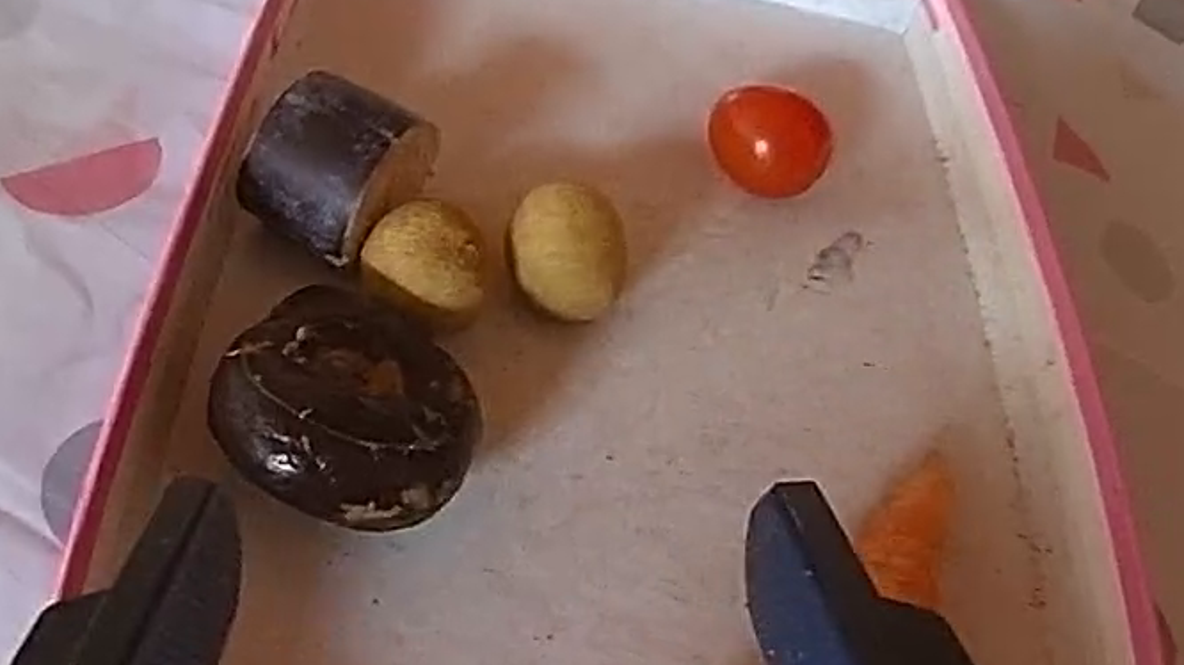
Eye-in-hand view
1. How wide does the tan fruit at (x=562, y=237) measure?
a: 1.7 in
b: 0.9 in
b
